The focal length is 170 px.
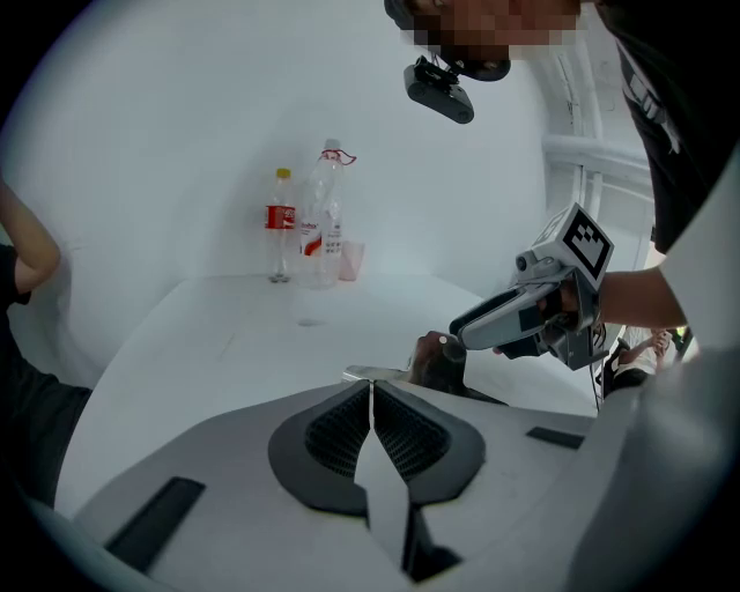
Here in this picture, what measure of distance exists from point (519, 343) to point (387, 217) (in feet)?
1.528

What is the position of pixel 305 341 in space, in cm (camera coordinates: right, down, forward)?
(-9.1, 6.5, 22.9)

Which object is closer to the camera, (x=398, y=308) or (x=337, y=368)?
(x=337, y=368)

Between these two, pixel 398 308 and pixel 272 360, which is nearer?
pixel 272 360

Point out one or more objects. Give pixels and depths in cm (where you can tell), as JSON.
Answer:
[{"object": "taller clear bottle", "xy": [330, 214]}, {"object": "pink cup", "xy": [353, 263], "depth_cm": 45.3}, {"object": "red label", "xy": [279, 223], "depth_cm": 32.0}]

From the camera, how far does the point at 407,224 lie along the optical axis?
0.546m

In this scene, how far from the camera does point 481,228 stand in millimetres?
756

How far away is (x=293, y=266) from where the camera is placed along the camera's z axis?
37.5 cm

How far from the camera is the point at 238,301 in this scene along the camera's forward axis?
276 millimetres

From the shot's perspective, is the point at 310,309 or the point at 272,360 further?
the point at 310,309

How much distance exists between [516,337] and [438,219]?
587mm

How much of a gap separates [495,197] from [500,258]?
0.432m

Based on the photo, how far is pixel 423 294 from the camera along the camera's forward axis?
47.7 centimetres

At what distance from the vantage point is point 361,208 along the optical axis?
1.475 ft

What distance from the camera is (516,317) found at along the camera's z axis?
0.127m

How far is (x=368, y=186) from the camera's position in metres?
0.431

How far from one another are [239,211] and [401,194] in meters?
0.440

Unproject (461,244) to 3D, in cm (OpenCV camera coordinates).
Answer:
(41.1, -23.0, 73.1)
